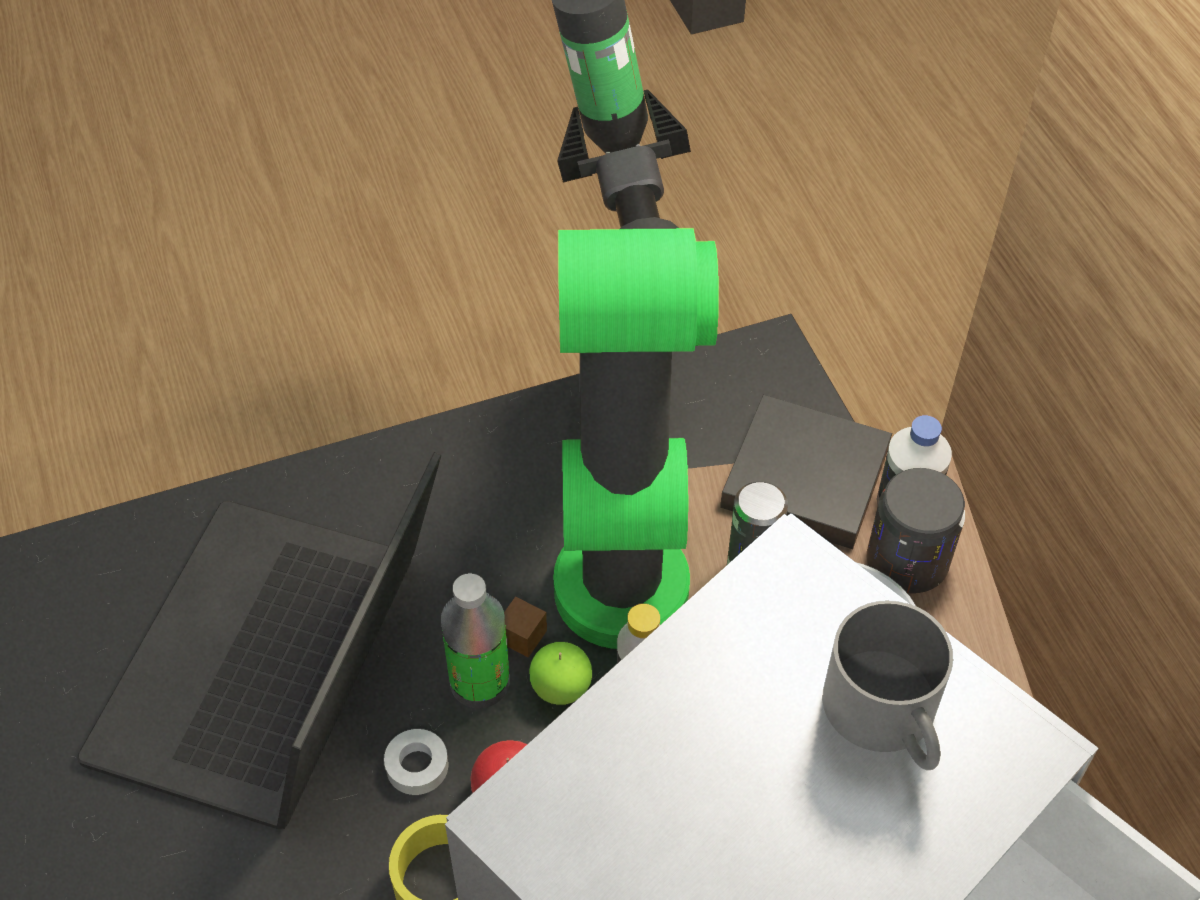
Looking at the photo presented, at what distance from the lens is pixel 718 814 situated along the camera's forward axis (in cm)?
121.4

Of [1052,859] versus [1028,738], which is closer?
[1028,738]

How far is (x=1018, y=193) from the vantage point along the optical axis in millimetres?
1908

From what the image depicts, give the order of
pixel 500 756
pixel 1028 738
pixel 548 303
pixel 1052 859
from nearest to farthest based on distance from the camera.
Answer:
pixel 1028 738, pixel 1052 859, pixel 500 756, pixel 548 303

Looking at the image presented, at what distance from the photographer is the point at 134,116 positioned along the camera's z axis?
3.29 m

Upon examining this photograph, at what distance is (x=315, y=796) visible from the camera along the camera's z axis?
61.99 inches

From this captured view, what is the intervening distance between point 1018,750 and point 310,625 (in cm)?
74.8

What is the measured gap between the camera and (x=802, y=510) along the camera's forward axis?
1.74 meters

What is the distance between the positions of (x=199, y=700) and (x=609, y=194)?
2.205 feet

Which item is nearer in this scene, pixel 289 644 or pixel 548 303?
pixel 289 644

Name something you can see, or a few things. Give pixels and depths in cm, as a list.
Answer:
- mug (888, 669): 128.3 cm
- cube (524, 626): 164.6 cm

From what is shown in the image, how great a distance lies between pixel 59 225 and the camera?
10.181 ft

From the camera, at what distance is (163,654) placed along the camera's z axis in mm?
1653

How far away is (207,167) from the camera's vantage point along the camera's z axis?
3.20 metres

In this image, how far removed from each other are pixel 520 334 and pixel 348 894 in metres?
1.56

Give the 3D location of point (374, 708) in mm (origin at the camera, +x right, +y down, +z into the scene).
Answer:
(-224, 257, 1631)

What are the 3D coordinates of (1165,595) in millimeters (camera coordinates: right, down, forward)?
(636, 164, 1846)

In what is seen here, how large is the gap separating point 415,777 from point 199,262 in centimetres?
171.8
